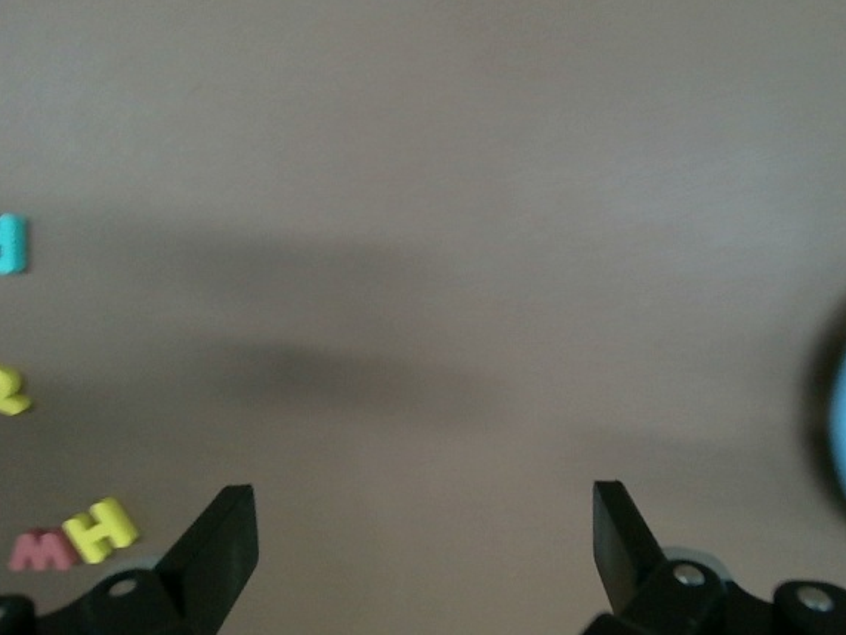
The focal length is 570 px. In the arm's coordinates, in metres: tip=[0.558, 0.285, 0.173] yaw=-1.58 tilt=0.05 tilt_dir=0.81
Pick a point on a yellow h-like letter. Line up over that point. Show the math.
Yellow h-like letter: at (102, 535)
Spot straight below the gripper: (452, 357)
Offset right in the image ≈ -0.217 m
Offset up in the image ≈ -0.108 m
Image right, in the arm's axes = (cos(yaw), sin(yaw)) = (cos(-1.58), sin(-1.58)) = (-0.009, -1.000)
Image up, in the arm's axes = (-sin(yaw), cos(yaw)) = (1.000, -0.009)
Move = offset right × image right + offset up × image up = -0.217 × (-0.009, -1.000) + (-0.108) × (1.000, -0.009) = (-0.106, 0.218) m
New position = tip + move = (0.558, 0.285) + (-0.106, 0.218) = (0.452, 0.503) m
Length of the move = √((-0.106)² + 0.218²) = 0.242 m
Already lined up (within 0.02 m)? 0.242 ≥ 0.02, so no
